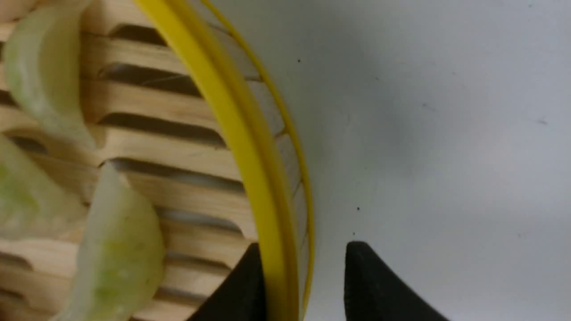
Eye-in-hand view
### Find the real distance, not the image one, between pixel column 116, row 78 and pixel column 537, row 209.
I get 15.5 cm.

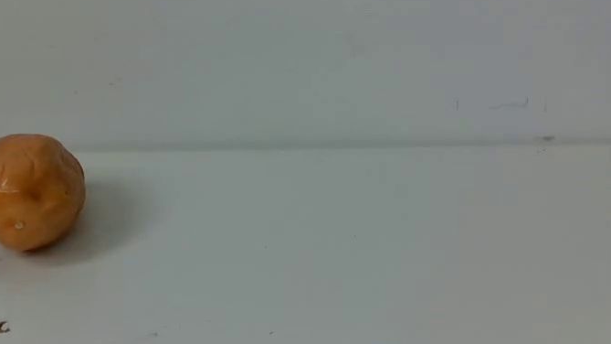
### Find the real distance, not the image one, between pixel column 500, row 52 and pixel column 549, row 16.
I get 3.9 cm.

